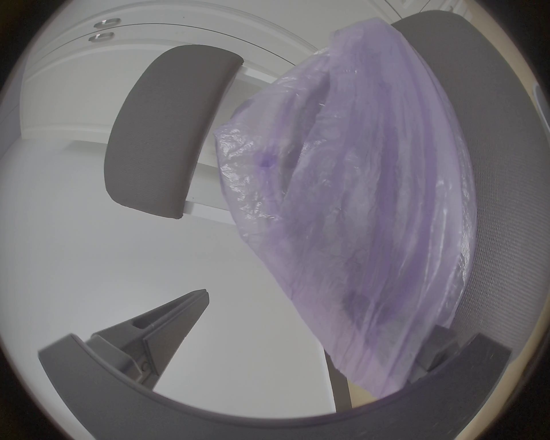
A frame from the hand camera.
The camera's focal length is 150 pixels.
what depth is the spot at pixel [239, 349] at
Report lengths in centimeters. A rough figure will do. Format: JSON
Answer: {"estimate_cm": 40}
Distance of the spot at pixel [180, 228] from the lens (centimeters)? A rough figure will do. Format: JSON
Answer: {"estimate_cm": 52}
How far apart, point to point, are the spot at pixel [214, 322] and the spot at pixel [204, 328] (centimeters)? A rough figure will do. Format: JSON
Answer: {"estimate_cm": 4}
